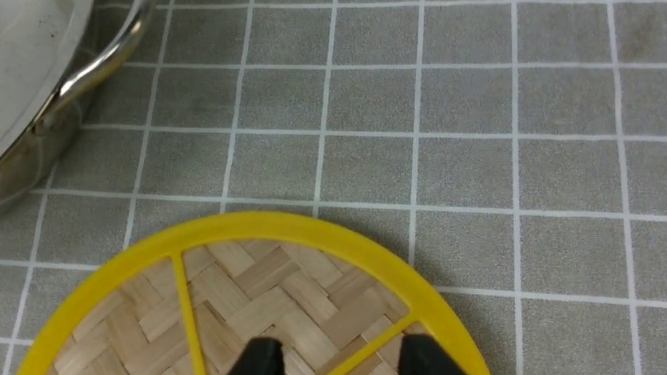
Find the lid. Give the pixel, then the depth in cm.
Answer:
(245, 290), 29.3 cm

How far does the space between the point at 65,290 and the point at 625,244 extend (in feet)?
0.894

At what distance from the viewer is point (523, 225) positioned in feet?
1.018

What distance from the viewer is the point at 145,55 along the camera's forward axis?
37.5cm

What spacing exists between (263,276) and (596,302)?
150 mm

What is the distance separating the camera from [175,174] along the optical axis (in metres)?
0.344

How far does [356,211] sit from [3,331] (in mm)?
189

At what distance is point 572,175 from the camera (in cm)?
31.7

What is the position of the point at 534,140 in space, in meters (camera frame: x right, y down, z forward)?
(0.099, -0.023, 0.326)

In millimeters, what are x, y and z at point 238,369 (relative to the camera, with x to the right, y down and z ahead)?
(-15, 29, 100)

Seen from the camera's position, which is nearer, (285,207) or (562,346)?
(562,346)

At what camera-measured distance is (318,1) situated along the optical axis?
375mm

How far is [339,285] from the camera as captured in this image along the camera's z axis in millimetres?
290

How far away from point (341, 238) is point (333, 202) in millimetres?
31

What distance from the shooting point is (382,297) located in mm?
286

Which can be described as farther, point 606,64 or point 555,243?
point 606,64

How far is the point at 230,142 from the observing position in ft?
1.139

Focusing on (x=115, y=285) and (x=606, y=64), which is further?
(x=606, y=64)
